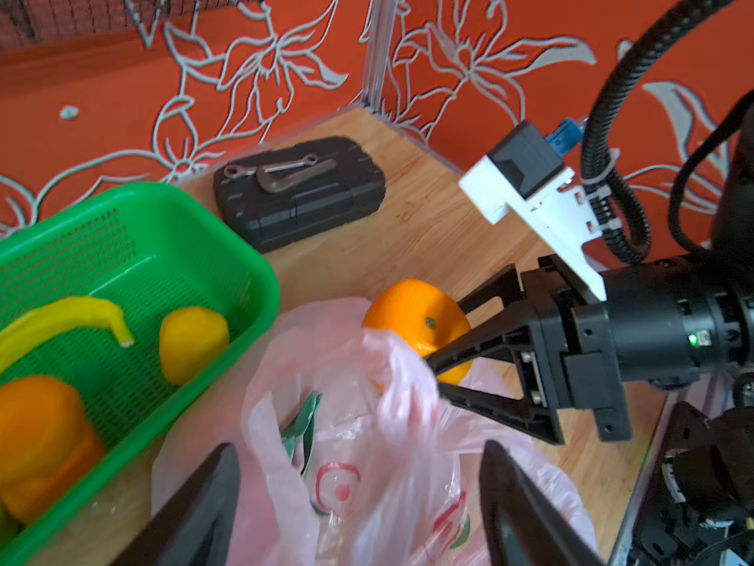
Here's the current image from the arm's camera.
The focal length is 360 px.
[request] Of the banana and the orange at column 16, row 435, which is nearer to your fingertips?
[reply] The orange.
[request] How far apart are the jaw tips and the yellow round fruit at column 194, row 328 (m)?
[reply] 0.314 m.
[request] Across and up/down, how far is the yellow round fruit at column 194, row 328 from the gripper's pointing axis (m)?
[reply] Left by 0.160 m / down by 0.136 m.
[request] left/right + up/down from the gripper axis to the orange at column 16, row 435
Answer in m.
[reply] Left by 0.248 m / down by 0.141 m.
